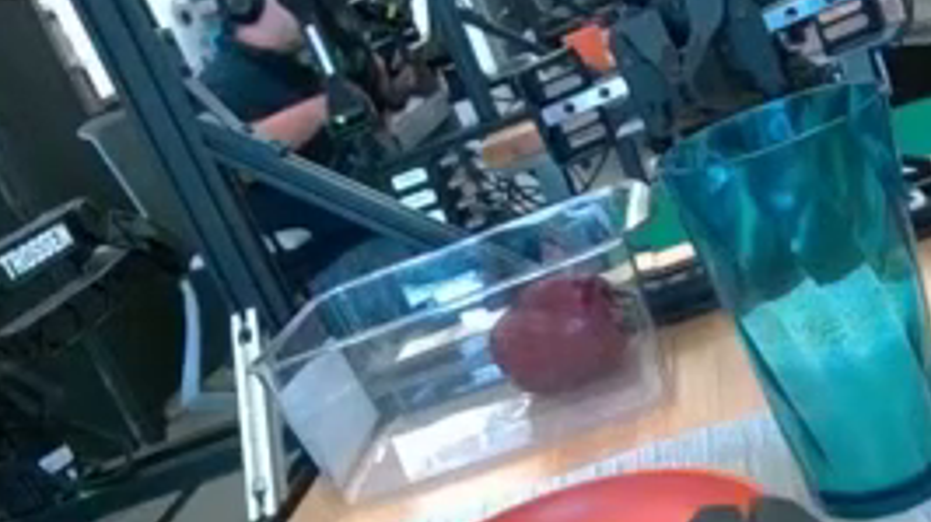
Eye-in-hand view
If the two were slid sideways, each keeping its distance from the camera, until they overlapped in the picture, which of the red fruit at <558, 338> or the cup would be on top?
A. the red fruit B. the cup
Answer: B
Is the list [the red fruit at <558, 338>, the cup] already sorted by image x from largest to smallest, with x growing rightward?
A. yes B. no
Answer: B
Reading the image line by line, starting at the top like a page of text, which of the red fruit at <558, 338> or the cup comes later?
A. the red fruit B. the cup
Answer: A
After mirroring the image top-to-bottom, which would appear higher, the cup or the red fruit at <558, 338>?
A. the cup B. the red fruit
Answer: B
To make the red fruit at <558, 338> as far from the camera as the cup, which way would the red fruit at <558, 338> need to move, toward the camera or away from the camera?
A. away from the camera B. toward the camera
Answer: B
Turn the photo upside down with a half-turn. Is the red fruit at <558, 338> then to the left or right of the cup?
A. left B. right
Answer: B
